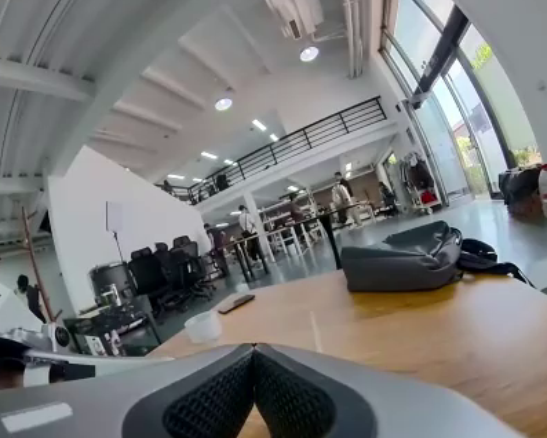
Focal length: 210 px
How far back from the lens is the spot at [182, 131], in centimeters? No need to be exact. 602 cm
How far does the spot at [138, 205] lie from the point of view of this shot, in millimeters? 3648 mm
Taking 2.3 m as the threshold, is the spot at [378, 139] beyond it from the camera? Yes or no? yes
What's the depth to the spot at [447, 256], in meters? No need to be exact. 0.43 m
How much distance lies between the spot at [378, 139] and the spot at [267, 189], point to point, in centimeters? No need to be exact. 340 cm
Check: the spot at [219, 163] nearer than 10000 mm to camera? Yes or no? yes
